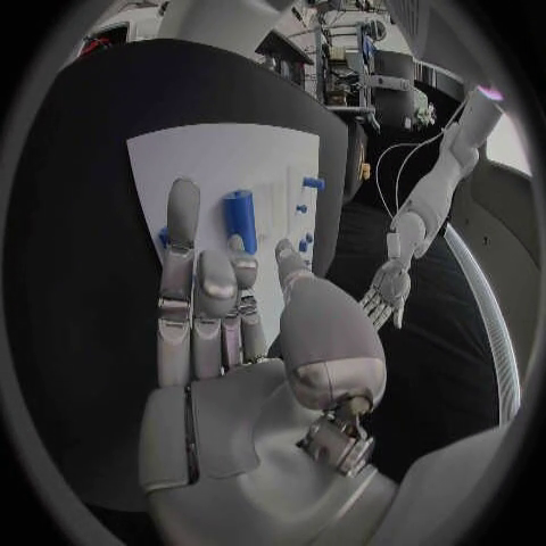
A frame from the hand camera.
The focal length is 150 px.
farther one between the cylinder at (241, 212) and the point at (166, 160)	the cylinder at (241, 212)
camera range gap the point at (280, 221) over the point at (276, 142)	6.4 cm
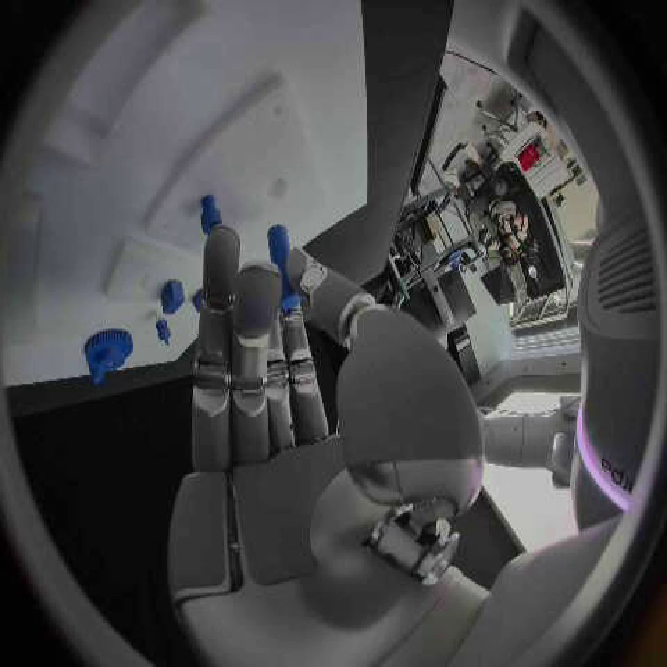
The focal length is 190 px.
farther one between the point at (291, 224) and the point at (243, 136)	the point at (291, 224)
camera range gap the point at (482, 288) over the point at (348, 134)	270.5 cm
